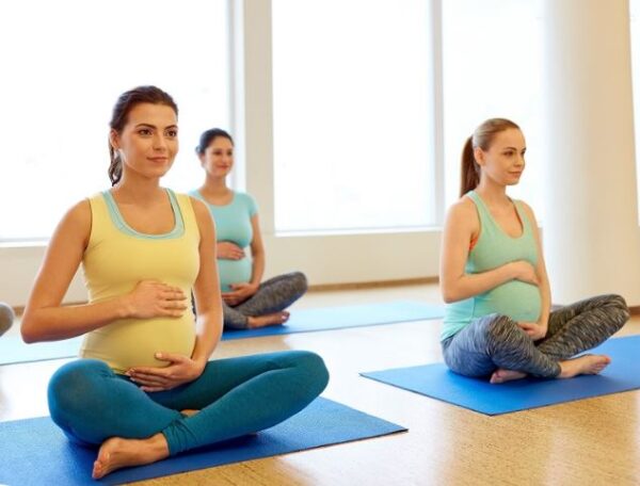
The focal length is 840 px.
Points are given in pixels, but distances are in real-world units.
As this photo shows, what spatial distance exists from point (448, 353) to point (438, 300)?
2.63 metres

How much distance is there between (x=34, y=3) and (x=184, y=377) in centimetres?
423

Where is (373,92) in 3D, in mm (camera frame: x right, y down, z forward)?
(450, -1260, 6984)

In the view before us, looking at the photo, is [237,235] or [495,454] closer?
[495,454]

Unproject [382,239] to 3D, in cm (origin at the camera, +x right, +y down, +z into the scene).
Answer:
(50, -3, 672)

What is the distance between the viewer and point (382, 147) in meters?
7.04

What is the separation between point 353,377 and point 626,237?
2006 mm

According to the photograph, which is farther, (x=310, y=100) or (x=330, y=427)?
(x=310, y=100)

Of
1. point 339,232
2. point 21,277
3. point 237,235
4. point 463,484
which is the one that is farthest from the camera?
point 339,232

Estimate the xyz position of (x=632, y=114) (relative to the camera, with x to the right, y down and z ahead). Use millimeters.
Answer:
(1591, -655, 4266)

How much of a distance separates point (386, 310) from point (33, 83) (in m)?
2.77

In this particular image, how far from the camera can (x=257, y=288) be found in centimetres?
439

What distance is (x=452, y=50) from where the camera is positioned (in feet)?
24.5

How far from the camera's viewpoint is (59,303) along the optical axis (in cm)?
194

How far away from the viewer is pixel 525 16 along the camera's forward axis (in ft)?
24.9

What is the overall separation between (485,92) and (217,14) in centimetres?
265

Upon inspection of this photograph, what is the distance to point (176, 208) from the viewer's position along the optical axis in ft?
7.00

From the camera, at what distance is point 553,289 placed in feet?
14.6

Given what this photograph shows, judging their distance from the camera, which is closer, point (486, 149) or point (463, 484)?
point (463, 484)

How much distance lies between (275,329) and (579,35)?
2.17 metres

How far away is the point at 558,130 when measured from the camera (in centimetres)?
438

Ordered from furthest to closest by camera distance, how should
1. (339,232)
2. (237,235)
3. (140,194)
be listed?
1. (339,232)
2. (237,235)
3. (140,194)

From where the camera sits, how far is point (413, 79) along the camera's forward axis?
724 cm
